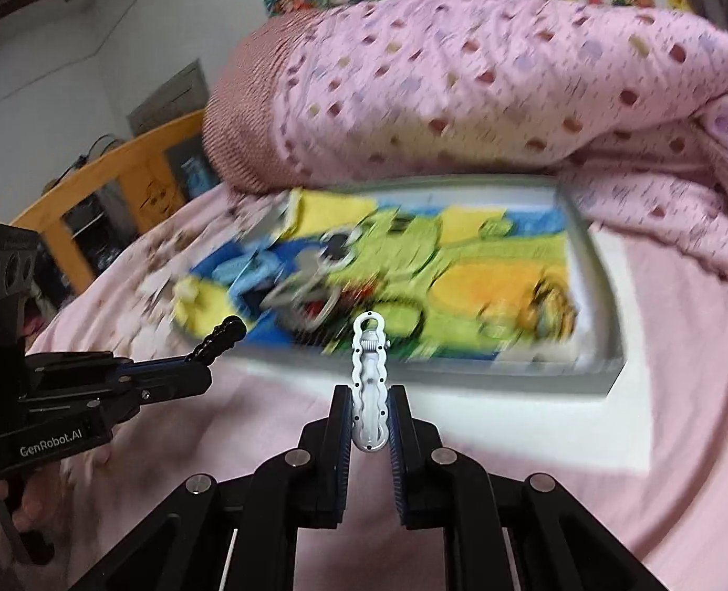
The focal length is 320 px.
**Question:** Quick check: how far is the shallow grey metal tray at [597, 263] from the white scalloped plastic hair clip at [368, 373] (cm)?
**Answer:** 18.9 cm

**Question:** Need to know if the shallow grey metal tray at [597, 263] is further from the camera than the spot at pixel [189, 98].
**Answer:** Nope

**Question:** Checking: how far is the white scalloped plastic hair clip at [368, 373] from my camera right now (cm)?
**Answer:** 12.3 cm

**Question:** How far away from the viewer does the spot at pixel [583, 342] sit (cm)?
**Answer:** 17.7 cm

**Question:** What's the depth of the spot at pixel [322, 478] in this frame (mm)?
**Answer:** 72 mm

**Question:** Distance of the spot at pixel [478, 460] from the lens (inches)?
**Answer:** 5.7 in

